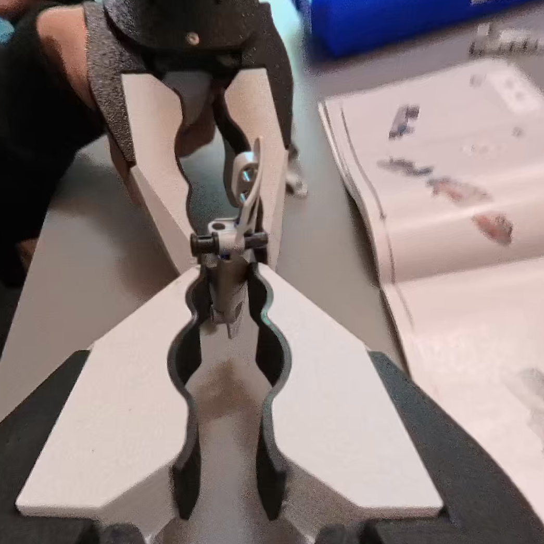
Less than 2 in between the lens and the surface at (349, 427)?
No

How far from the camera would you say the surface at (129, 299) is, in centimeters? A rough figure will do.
Roughly 24 cm

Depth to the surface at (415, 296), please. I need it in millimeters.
Roughly 202 mm

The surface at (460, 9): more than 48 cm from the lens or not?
No

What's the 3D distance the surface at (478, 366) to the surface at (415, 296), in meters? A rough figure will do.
Roughly 0.04 m

